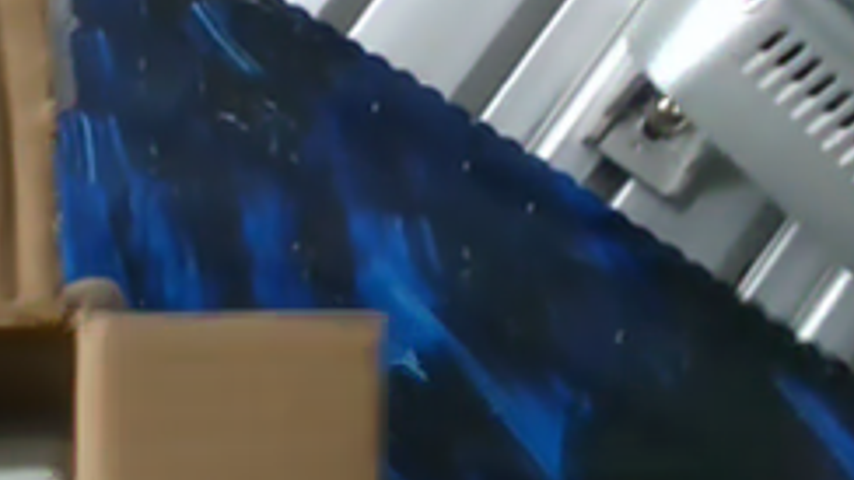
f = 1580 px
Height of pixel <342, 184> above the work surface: 0mm
